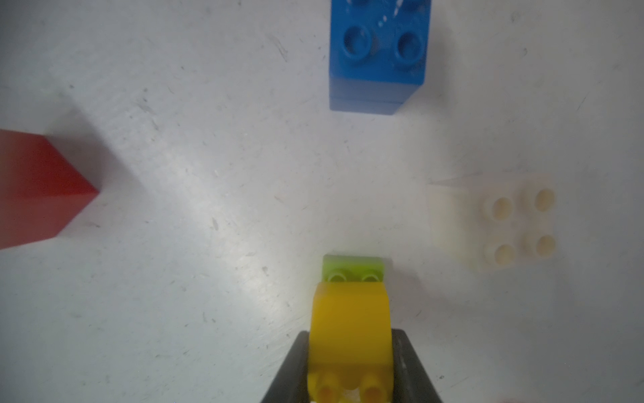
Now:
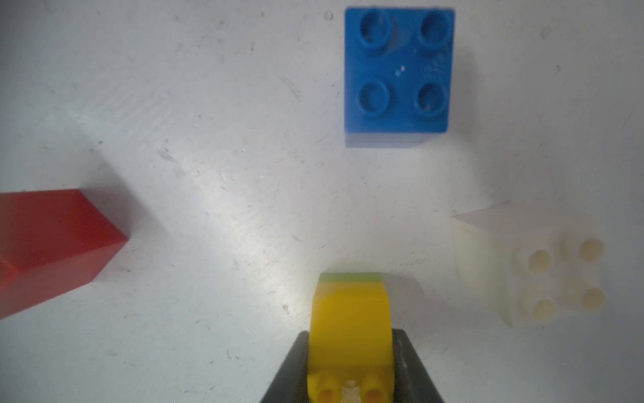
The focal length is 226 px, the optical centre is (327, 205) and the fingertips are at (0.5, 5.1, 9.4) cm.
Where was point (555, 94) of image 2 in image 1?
[521, 75]
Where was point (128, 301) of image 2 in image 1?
[97, 259]
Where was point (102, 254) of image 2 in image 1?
[69, 206]
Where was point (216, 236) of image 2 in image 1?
[195, 193]
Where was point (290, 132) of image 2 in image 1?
[275, 91]
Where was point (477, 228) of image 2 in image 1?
[448, 186]
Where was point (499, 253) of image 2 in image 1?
[466, 204]
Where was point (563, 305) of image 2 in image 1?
[520, 252]
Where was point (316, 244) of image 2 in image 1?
[298, 206]
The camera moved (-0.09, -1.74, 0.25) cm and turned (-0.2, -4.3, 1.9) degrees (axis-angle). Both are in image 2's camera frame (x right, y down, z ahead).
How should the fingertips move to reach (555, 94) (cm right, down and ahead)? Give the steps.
Match in image 1: (521, 75)
Lens distortion: small
With the camera's turn undone = (521, 75) rotated by (0.2, 4.3, -1.9) degrees = (548, 57)
Parallax in y = 57 - 94 = -37 px
Pixels from centre = 57 - 205 = -148 px
Depth = (focal length * move down - pixels from centre * move ahead) / parallax = (226 * (-1.74) - (-148) * 0.25) / (-37) = (-393.24 - (-37)) / (-37) = -356.24 / (-37) = 9.6 cm
Right of the camera ≈ 9.7 cm
Down from the camera ≈ -4.4 cm
From the fingertips = (right, down, depth) - fingertips = (9.7, -4.4, 9.6) - (0.5, 5.1, 9.4) = (9.2, -9.5, 0.2) cm
Between the fingers? no
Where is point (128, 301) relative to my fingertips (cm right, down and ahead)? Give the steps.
Match in image 1: (97, 259)
Lens distortion: small
With the camera's turn undone = (97, 259) rotated by (0.2, 4.3, -1.9) degrees = (131, 261)
Parallax in y = 261 - 301 = -40 px
Pixels from centre = 261 - 205 = 56 px
Depth = (focal length * move down - pixels from centre * move ahead) / parallax = (226 * (-1.74) - 56 * 0.25) / (-40) = (-393.24 - 14) / (-40) = -407.24 / (-40) = 10.2 cm
Right of the camera ≈ -9.0 cm
Down from the camera ≈ 4.0 cm
From the fingertips = (right, down, depth) - fingertips = (-9.0, 4.0, 10.2) - (0.5, 5.1, 9.4) = (-9.5, -1.1, 0.8) cm
Between the fingers? no
